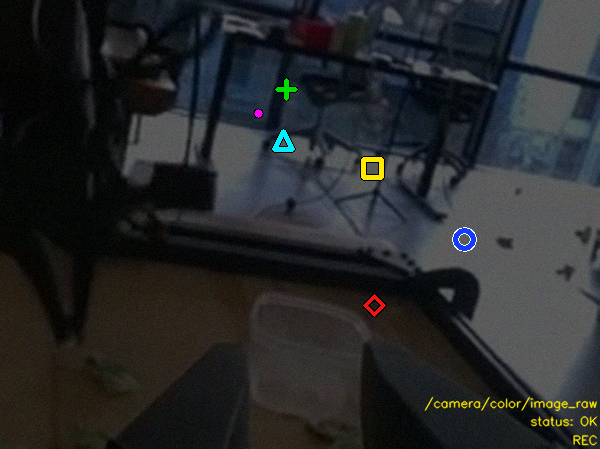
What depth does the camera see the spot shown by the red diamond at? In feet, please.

The spot shown by the red diamond sits about 3 ft away.

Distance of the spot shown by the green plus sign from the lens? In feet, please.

14 ft or so.

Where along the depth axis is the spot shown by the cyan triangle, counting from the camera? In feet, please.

Roughly 14 ft from the viewpoint.

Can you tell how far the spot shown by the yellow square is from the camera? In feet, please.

It's 15 ft away.

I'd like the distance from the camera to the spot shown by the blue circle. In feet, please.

Approximately 14 ft.

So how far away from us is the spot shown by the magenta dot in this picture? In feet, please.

Around 14 ft.

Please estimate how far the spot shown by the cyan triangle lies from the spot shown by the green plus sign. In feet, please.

Straight line: 1 ft.

